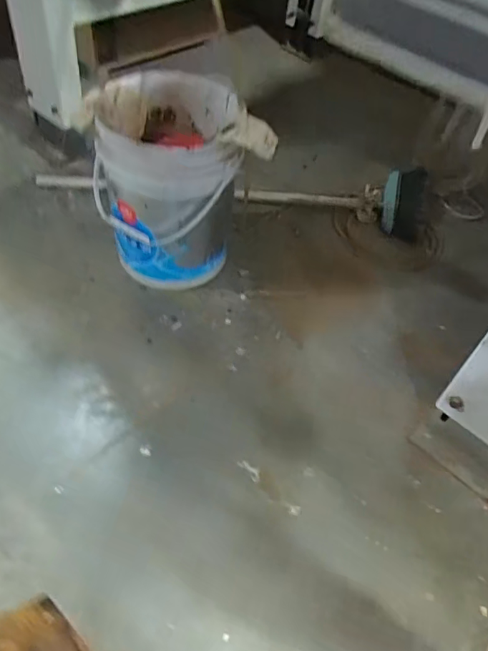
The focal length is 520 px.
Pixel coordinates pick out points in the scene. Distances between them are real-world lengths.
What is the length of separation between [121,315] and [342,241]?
2.147 ft

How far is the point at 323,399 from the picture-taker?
1051mm

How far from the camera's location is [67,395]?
0.967 meters

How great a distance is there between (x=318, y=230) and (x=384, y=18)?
0.809 metres

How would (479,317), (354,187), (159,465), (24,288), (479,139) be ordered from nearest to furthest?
(479,139) < (159,465) < (24,288) < (479,317) < (354,187)

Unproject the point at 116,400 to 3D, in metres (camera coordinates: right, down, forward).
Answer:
(-0.239, 0.140, 0.964)

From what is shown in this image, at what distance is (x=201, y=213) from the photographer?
1.067 metres

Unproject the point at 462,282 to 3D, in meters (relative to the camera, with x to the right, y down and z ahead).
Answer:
(0.563, -0.110, 1.328)

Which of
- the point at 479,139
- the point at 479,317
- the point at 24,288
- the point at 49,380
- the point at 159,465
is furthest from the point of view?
the point at 479,317

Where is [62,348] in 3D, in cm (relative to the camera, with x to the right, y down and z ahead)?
(-36.4, 4.5, 103.4)

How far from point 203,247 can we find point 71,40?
0.621m

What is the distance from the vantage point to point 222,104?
110.7 cm

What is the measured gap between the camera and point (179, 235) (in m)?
1.096

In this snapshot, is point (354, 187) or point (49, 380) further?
point (354, 187)

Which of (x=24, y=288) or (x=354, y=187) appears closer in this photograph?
(x=24, y=288)

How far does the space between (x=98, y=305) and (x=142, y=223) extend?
20.3cm

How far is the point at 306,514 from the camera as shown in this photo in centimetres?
87.1

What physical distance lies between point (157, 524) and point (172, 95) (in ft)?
2.893

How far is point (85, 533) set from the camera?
81.2 centimetres

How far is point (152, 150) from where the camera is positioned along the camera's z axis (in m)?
0.929

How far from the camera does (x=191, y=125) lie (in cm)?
120.9

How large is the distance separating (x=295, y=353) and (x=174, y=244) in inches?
13.76

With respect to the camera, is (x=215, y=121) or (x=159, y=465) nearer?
(x=159, y=465)
